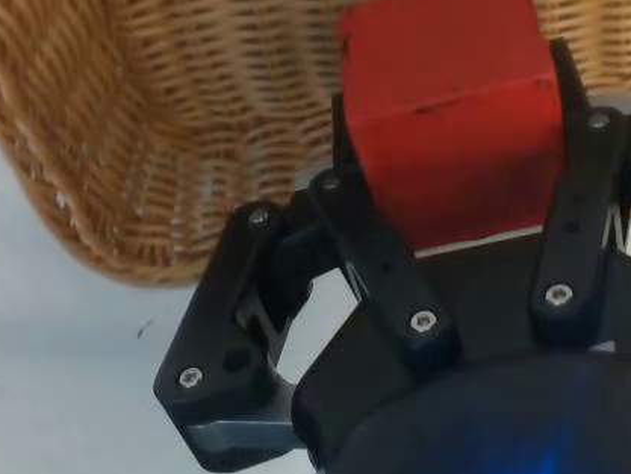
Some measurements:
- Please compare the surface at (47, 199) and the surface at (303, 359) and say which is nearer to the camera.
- the surface at (47, 199)
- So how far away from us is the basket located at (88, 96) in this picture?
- 31.5 cm
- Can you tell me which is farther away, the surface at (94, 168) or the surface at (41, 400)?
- the surface at (41, 400)
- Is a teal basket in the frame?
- no
